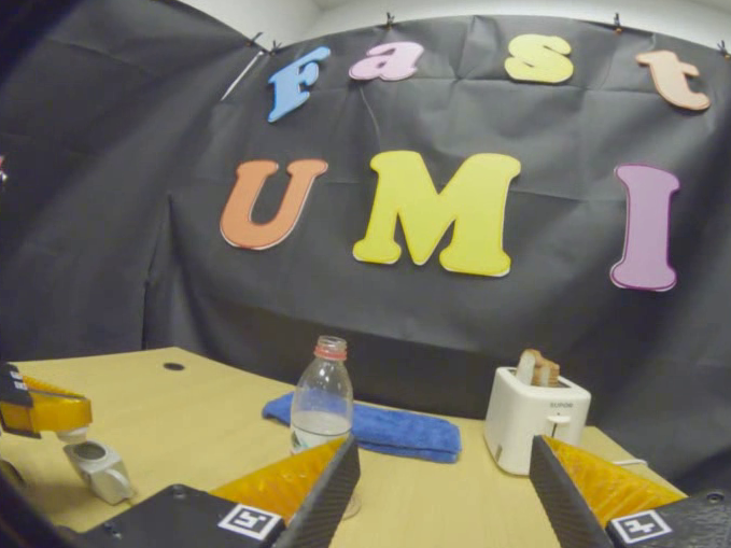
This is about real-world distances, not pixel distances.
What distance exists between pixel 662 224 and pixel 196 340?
1304mm

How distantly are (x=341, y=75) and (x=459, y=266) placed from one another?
86.8 centimetres

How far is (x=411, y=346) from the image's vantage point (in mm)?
720

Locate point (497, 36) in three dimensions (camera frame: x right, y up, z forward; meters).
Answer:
(0.354, 0.893, 0.806)

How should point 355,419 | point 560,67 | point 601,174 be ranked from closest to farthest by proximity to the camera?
point 355,419, point 601,174, point 560,67

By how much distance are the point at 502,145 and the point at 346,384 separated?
700mm

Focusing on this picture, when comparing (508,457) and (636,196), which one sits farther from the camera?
(636,196)

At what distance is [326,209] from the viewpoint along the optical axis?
885 millimetres

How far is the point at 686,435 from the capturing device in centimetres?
39.3

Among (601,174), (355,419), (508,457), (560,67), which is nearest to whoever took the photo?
(508,457)

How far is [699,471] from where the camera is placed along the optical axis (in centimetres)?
33.1

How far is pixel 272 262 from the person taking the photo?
0.91m

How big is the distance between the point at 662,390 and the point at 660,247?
1.133 ft

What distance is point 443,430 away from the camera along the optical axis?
555mm

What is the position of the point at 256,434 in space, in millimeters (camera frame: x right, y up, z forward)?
(-200, -294, 504)

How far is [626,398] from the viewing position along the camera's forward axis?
528 millimetres

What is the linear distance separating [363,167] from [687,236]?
31.36 inches

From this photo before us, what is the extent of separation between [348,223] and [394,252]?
0.511 feet

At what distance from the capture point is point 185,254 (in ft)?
3.49

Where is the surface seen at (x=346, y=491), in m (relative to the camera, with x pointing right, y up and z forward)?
(-0.014, -0.099, 0.116)

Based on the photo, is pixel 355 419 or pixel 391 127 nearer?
pixel 355 419

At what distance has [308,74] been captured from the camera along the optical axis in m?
1.09

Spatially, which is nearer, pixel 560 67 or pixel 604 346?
pixel 604 346
